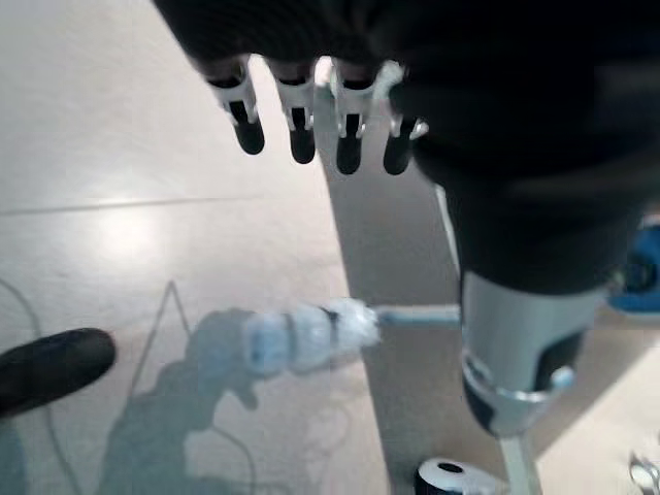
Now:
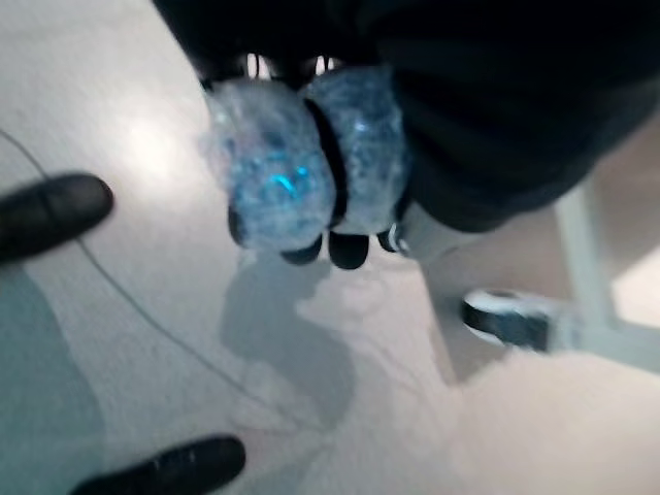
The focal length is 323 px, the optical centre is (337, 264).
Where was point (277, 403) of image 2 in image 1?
out of view
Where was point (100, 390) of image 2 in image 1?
out of view
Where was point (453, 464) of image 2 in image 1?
out of view
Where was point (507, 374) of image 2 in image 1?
out of view
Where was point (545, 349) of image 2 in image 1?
out of view
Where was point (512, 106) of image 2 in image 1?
on the gripper
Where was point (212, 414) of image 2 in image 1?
out of view
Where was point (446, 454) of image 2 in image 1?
out of view
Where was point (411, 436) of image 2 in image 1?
out of view
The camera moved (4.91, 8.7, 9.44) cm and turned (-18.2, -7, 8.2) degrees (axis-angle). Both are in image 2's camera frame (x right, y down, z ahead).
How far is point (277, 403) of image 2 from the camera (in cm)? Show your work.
Match in image 1: out of view, so can't triangulate
Depth by eye ≈ 43.8 cm
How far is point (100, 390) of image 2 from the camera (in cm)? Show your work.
Match in image 1: out of view, so can't triangulate
Depth by eye ≈ 37.0 cm
